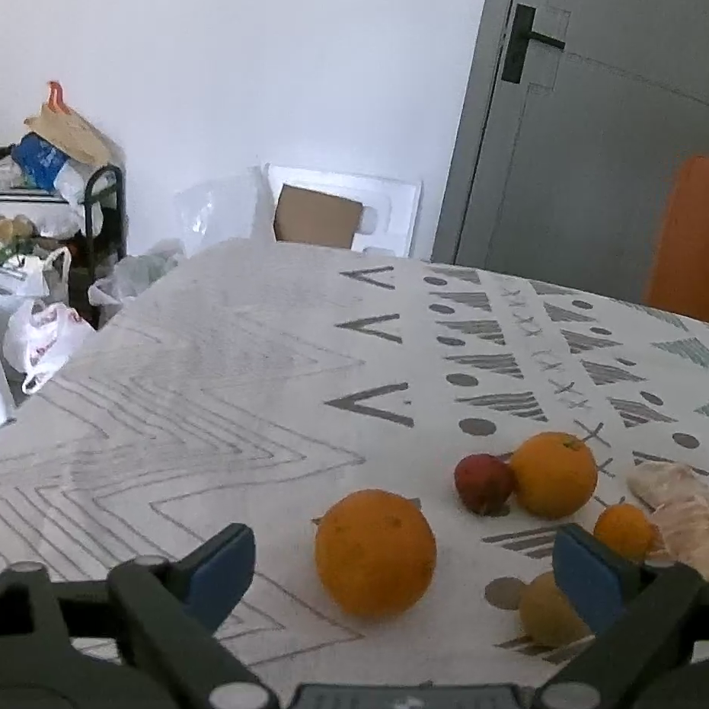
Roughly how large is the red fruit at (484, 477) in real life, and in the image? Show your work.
True size: about 2.5 cm
Edges: (484, 454), (484, 514)
Size in the image = 514 - 454 = 60 px
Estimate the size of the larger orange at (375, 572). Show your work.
True size: about 4.3 cm
Edges: (375, 490), (375, 617)
Size in the image = 617 - 490 = 127 px
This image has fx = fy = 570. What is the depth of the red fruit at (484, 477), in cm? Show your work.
Distance = focal length * true size / size in the image = 570 * 2.5 / 60 = 23.8 cm
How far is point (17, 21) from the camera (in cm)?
121.3
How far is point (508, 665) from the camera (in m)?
0.179
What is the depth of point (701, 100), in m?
1.394
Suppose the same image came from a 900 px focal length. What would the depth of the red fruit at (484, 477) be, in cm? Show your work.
Distance = focal length * true size / size in the image = 900 * 2.5 / 60 = 37.5 cm
